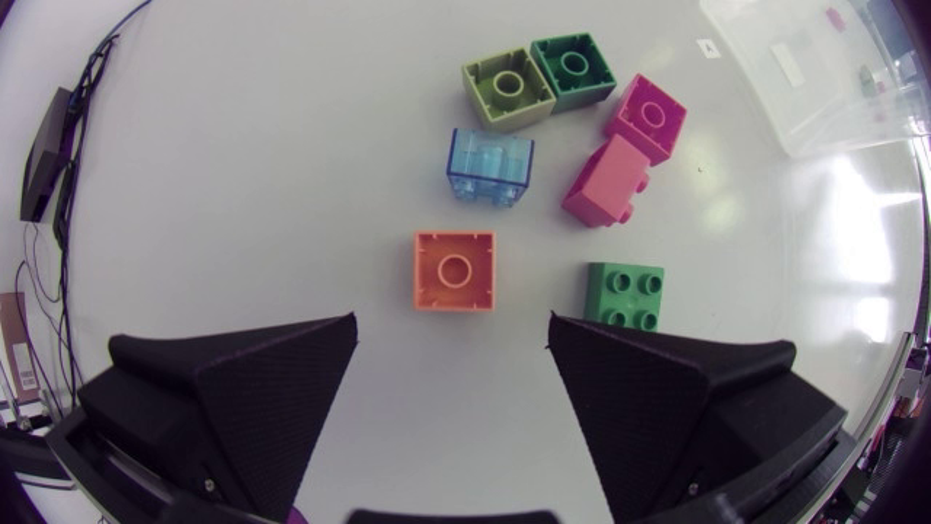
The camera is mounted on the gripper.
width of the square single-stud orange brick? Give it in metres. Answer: 0.031 meters
